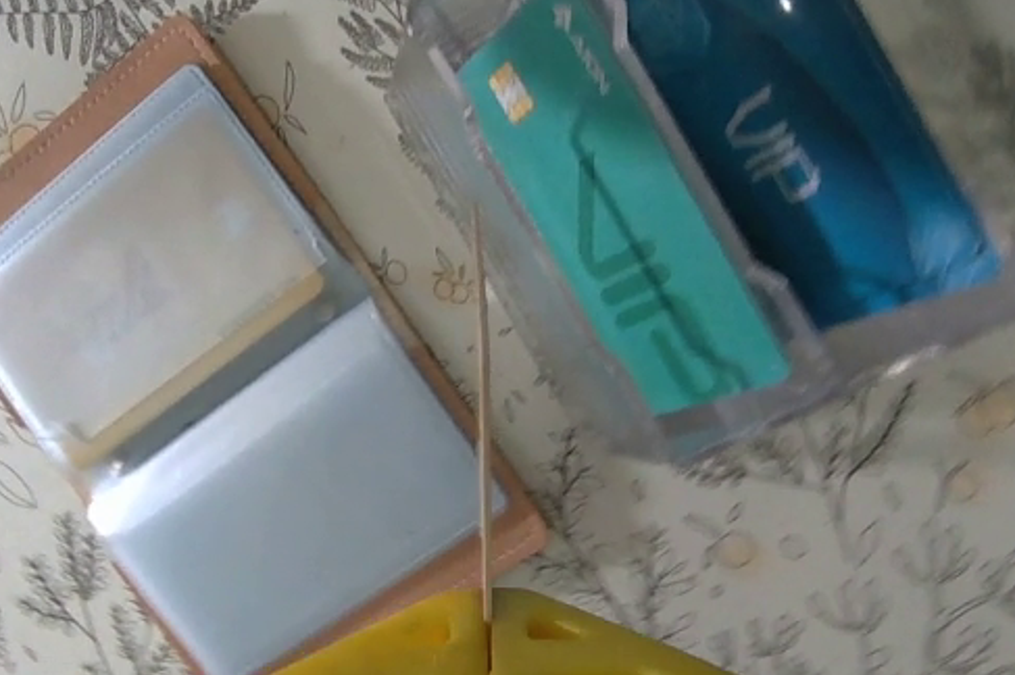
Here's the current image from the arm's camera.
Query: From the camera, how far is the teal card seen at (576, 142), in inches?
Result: 6.4 inches
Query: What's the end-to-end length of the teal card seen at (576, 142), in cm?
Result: 8.6 centimetres
